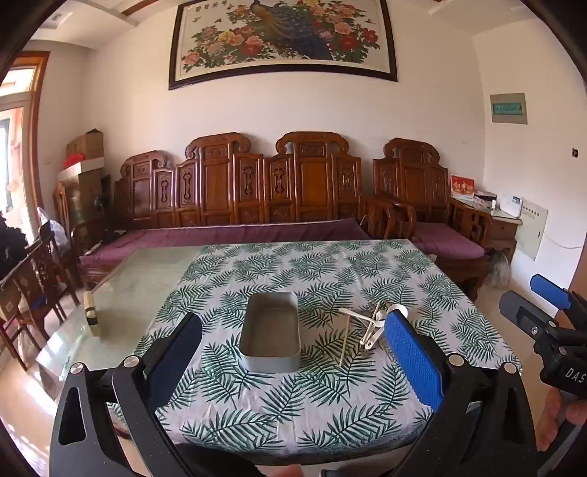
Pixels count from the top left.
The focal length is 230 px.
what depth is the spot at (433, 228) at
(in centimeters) Roughly 139.5 cm
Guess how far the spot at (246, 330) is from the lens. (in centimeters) Roughly 47.9 cm
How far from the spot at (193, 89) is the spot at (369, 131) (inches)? Roughly 55.7 in
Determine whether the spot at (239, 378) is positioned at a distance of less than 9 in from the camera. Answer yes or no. No
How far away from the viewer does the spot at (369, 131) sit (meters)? Roughly 1.466 m
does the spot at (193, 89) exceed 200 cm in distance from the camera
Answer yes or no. No
